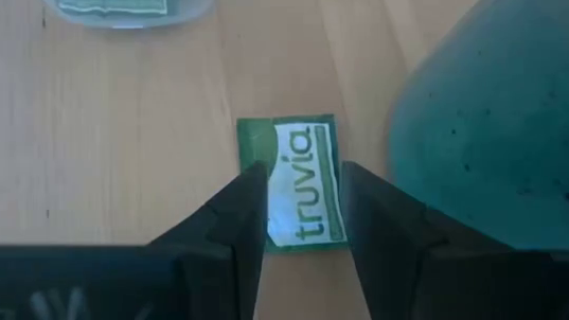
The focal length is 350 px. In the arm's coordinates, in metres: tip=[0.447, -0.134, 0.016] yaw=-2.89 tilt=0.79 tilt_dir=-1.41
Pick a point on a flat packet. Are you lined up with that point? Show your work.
Flat packet: at (292, 182)
Spot straight below the gripper: (292, 200)
Offset right in the picture ≈ 0.000 m
Offset up in the picture ≈ 0.006 m
Picture right, in the arm's axes = (cos(yaw), sin(yaw)) = (cos(-2.89), sin(-2.89)) = (-0.969, -0.249)
Picture up, in the arm's axes = (-sin(yaw), cos(yaw)) = (0.249, -0.969)
Move = offset right · picture right + offset up · picture up = 0.000 · (-0.969, -0.249) + 0.006 · (0.249, -0.969) = (0.001, -0.006) m
Target = tip + move = (0.447, -0.134) + (0.001, -0.006) = (0.448, -0.140) m
Length of the move = √(0.001² + (-0.006)²) = 0.006 m
Lined up (within 0.02 m)? 0.006 < 0.02, so yes
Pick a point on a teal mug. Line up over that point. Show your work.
Teal mug: at (492, 129)
Spot straight below the gripper: (292, 200)
Offset right in the picture ≈ 0.036 m
Offset up in the picture ≈ 0.003 m
Picture right, in the arm's axes = (cos(yaw), sin(yaw)) = (cos(-2.89), sin(-2.89)) = (-0.969, -0.249)
Picture up, in the arm's axes = (-sin(yaw), cos(yaw)) = (0.249, -0.969)
Move = offset right · picture right + offset up · picture up = 0.036 · (-0.969, -0.249) + 0.003 · (0.249, -0.969) = (-0.034, -0.012) m
Target = tip + move = (0.447, -0.134) + (-0.034, -0.012) = (0.413, -0.146) m
Length of the move = √((-0.034)² + (-0.012)²) = 0.036 m
Lined up to begin with (within 0.02 m)? 0.036 ≥ 0.02, so no
